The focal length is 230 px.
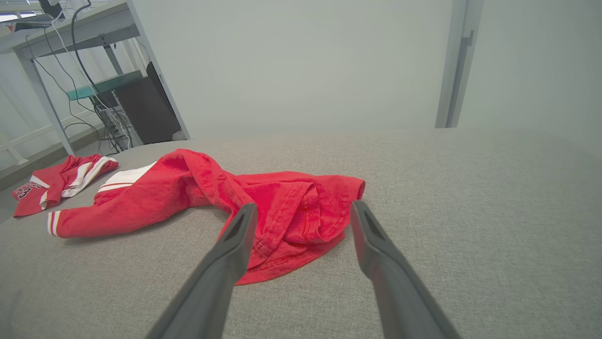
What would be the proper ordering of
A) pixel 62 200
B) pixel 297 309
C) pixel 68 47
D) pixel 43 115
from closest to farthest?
pixel 297 309
pixel 62 200
pixel 68 47
pixel 43 115

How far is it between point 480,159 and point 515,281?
20.6cm

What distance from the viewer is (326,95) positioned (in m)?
0.756

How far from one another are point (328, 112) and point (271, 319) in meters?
0.703

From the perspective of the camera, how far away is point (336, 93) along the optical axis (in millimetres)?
744

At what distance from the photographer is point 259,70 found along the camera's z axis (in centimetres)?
76.7

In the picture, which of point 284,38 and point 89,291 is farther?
point 284,38

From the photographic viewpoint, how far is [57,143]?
6.983 ft

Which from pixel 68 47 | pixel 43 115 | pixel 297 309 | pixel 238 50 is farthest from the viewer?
pixel 43 115

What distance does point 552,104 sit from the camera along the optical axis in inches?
23.80

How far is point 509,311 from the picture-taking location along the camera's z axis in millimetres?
177

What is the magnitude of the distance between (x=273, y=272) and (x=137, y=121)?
172.0 cm

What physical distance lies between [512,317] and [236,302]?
0.232m

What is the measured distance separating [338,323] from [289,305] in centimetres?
4.6

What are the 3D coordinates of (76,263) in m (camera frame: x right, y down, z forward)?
(-0.295, 0.098, 0.294)

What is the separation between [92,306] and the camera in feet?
0.815

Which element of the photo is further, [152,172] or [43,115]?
[43,115]

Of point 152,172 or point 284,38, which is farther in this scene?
point 284,38

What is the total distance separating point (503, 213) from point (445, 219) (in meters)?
0.065

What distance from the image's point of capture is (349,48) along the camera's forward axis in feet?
2.175

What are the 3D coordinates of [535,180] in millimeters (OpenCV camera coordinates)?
(297, -11, 284)

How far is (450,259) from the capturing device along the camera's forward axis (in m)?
0.216

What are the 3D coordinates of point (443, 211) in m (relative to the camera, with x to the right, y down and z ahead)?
(0.161, 0.026, 0.262)
